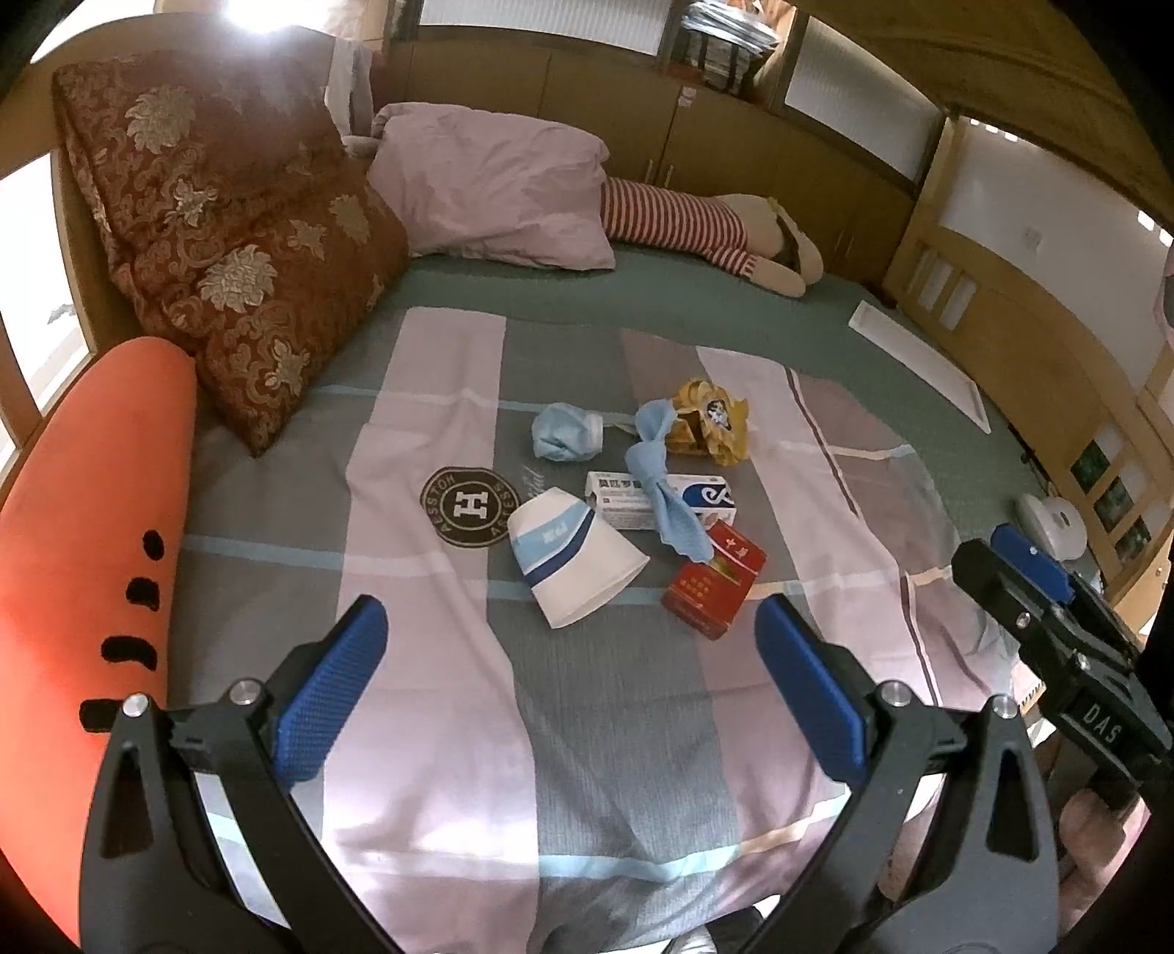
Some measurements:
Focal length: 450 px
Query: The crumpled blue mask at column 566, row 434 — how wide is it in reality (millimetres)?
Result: 63
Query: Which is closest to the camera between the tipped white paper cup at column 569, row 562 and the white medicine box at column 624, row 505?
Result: tipped white paper cup
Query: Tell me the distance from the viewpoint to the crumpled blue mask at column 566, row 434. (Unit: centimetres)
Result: 38.9
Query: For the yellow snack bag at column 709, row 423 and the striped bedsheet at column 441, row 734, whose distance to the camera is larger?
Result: yellow snack bag
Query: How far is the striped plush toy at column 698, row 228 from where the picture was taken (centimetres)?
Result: 93.3
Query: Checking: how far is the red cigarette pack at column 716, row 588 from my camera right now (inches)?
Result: 12.9
